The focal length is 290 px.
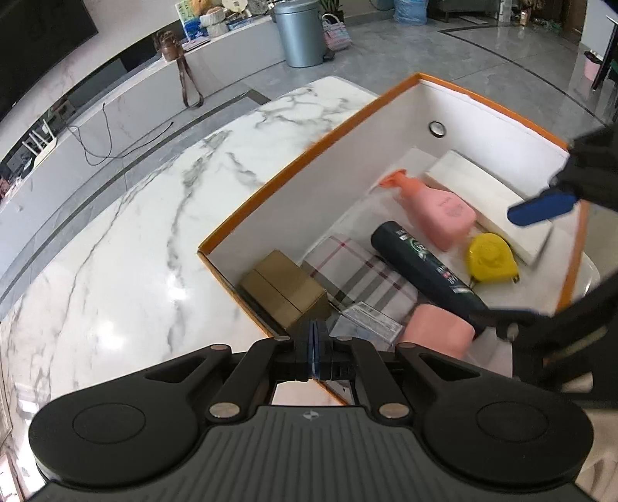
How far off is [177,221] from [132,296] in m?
0.120

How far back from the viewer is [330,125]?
414mm

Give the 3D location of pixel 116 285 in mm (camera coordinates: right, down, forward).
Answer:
(-270, 38, 336)

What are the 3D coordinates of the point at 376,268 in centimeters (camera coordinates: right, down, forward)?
(6.2, 1.0, 26.5)

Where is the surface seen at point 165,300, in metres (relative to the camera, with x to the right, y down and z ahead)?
(-0.172, 0.051, 0.310)

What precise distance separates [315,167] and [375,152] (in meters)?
0.081

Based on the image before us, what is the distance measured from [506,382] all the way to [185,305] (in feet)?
1.023

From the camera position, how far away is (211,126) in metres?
1.229

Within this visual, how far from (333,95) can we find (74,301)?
563 mm

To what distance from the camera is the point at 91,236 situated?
399 millimetres

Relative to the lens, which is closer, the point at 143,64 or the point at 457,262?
the point at 457,262

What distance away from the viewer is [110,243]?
0.377 m

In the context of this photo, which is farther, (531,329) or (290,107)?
(290,107)

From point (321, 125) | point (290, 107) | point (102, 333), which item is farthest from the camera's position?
point (290, 107)

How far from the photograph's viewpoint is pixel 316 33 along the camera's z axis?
1.229 m

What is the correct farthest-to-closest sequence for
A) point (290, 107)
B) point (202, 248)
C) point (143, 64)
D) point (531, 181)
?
point (143, 64) > point (290, 107) > point (531, 181) > point (202, 248)

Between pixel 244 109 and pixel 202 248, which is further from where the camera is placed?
pixel 244 109

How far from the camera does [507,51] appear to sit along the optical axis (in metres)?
1.371

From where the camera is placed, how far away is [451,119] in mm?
273

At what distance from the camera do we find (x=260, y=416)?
0.059 m

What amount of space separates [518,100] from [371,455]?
66.47 inches

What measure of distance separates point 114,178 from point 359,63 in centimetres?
147.1

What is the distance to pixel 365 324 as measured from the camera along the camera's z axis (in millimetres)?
204
